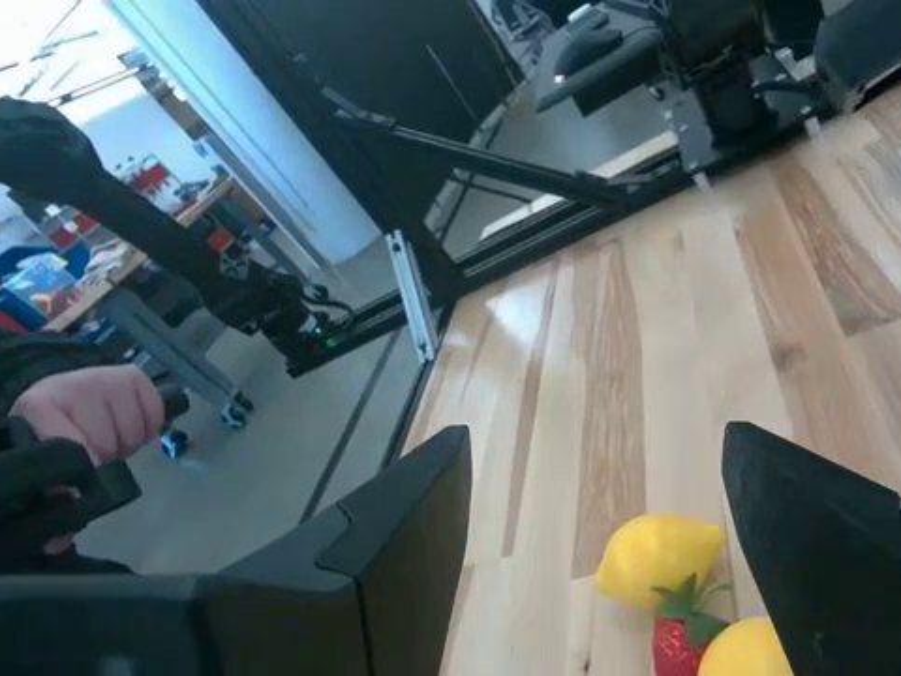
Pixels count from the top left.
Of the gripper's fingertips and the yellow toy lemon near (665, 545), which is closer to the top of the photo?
The gripper's fingertips are closer to the top edge than the yellow toy lemon near (665, 545).
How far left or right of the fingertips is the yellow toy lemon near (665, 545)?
0.046 m to the right, roughly.
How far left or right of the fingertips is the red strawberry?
0.049 m to the right, roughly.
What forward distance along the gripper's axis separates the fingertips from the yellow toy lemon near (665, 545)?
Estimated 0.132 m.
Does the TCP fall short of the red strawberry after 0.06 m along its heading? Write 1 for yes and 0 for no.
1
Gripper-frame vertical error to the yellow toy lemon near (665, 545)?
Shift 0.129 m down to line up.
